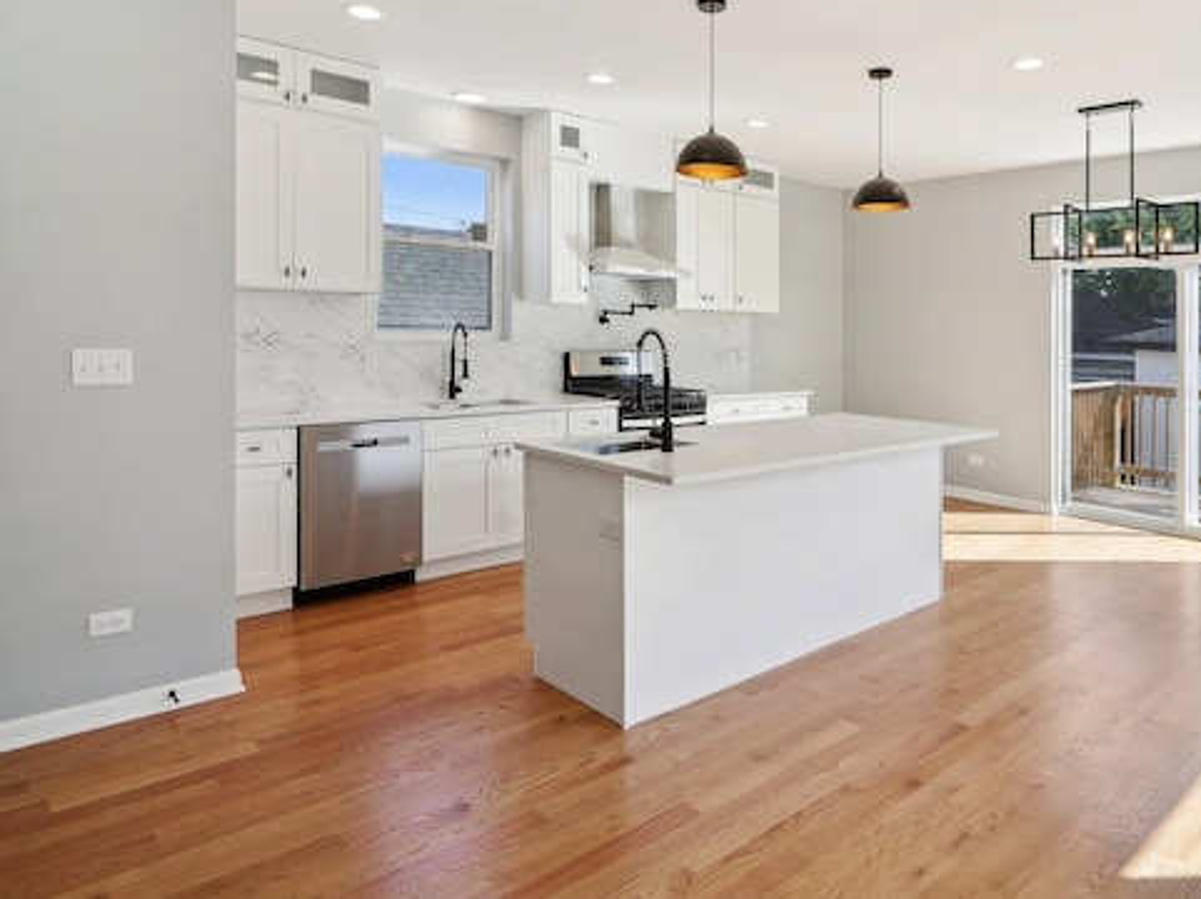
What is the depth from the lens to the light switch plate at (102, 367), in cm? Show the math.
Edges: (70, 366), (133, 366)
Real size across the line of sight ~ 21.0 cm
Size in the image = 133 - 70 = 63 px
Focal length ~ 860 px
Depth = focal length * real size / size in the image = 860 * 21.0 / 63 = 286.7 cm
